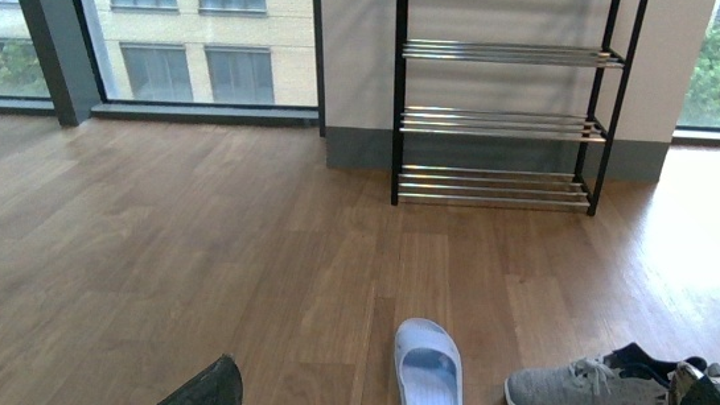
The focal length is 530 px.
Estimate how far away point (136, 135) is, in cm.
173.5
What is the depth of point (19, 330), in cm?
86.5
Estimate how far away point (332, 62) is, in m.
1.327
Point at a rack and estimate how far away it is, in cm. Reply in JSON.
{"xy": [418, 184], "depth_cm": 139.0}
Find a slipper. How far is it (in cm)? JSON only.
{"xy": [428, 370], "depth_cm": 75.7}
